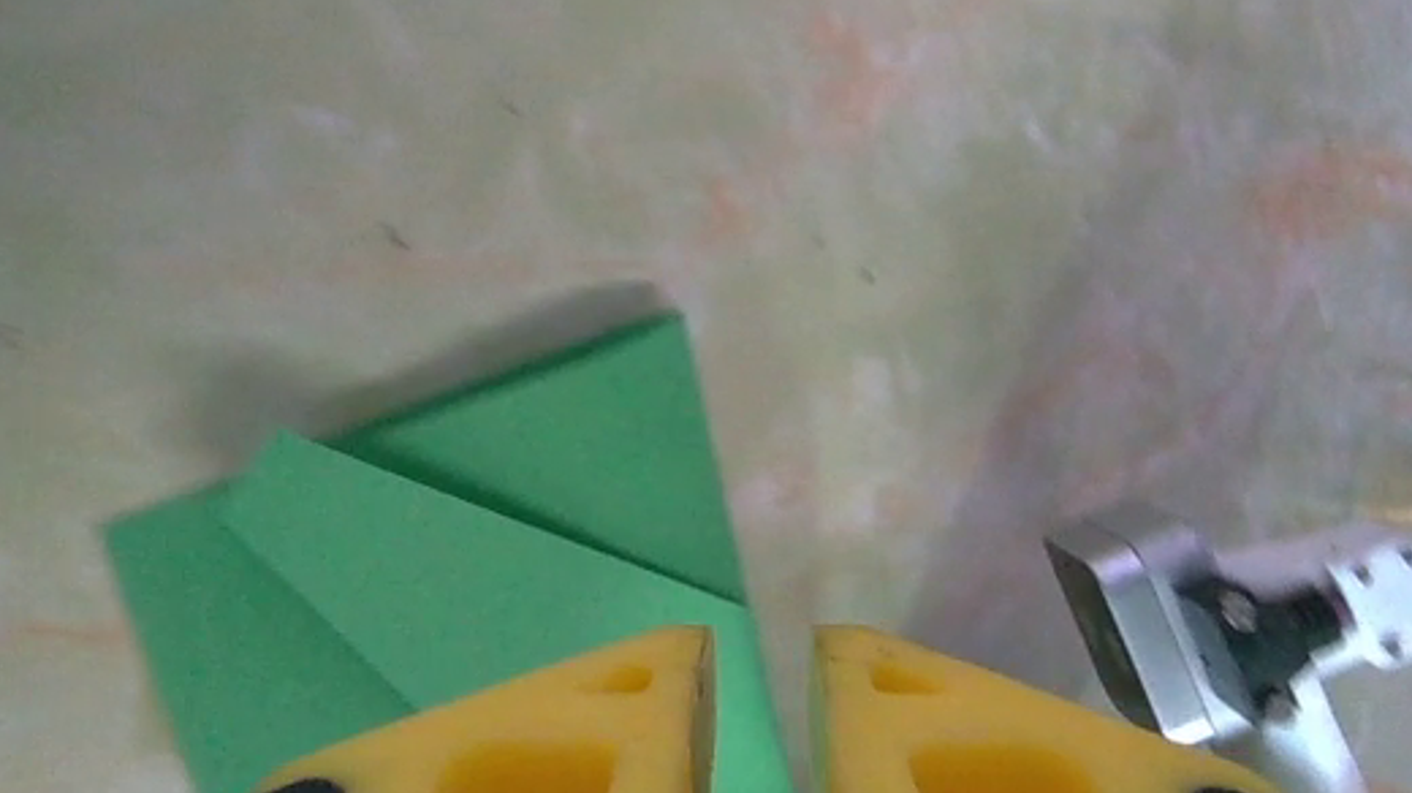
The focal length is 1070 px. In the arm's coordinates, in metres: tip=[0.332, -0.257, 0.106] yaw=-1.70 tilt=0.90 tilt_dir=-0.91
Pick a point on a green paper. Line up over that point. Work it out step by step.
Green paper: at (457, 596)
Spot straight below the gripper: (392, 507)
Error right in the picture ≈ 0.011 m
Error up in the picture ≈ -0.015 m
Picture right, in the arm's axes = (cos(yaw), sin(yaw)) = (cos(-1.70), sin(-1.70)) = (-0.129, -0.992)
Picture up, in the arm's axes = (-sin(yaw), cos(yaw)) = (0.992, -0.129)
Move = error right × picture right + error up × picture up = 0.011 × (-0.129, -0.992) + (-0.015) × (0.992, -0.129) = (-0.016, -0.009) m
Target = tip + move = (0.332, -0.257) + (-0.016, -0.009) = (0.316, -0.266) m
Length of the move = √((-0.016)² + (-0.009)²) = 0.018 m
Lined up before the move (within 0.02 m)? 0.018 < 0.02, so yes
